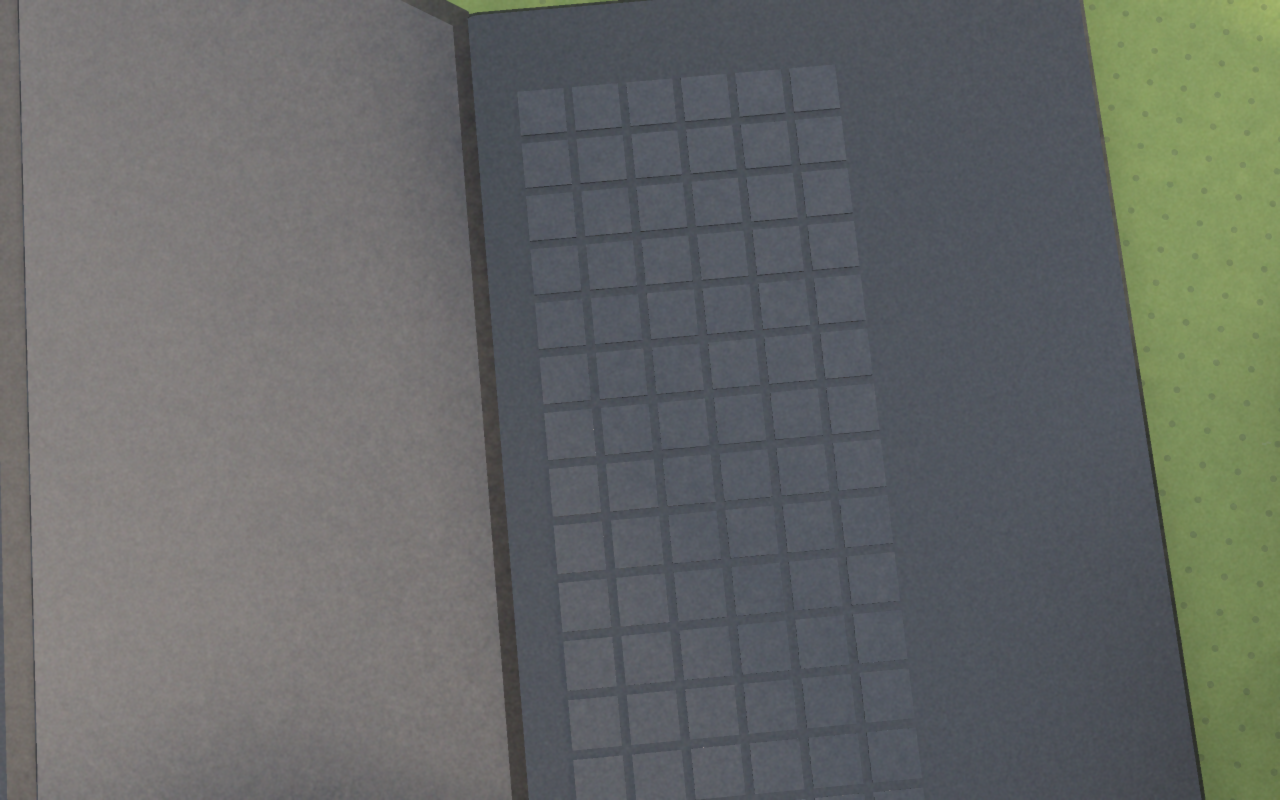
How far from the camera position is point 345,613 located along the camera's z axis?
0.49 meters

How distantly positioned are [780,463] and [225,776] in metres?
0.21

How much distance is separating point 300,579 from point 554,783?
12.3cm

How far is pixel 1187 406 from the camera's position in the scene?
1.931 feet

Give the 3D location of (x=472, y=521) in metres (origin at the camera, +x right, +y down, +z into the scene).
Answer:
(-0.054, 0.039, 0.551)

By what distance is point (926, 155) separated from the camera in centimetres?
59.3

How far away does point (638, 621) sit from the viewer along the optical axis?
1.839ft

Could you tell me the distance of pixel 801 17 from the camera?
60.3 cm

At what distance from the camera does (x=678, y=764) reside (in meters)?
0.55

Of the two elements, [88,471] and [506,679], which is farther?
[506,679]

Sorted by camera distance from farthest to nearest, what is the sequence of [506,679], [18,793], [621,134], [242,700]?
1. [621,134]
2. [506,679]
3. [242,700]
4. [18,793]

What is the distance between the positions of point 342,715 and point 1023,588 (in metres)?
0.23

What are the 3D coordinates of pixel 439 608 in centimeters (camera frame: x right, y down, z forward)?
(-6.2, 6.4, 52.8)

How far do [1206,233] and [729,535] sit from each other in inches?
7.90

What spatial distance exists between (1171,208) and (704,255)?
16.6 cm

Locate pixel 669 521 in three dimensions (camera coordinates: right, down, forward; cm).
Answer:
(1.0, 4.0, 56.7)

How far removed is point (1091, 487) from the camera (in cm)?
57.1

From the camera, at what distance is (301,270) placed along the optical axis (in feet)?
1.65

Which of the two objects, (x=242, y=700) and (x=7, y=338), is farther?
(x=242, y=700)

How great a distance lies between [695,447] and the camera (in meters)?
0.57

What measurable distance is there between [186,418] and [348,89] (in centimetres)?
13.5

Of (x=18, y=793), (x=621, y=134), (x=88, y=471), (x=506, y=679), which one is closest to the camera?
(x=18, y=793)

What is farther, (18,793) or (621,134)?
(621,134)
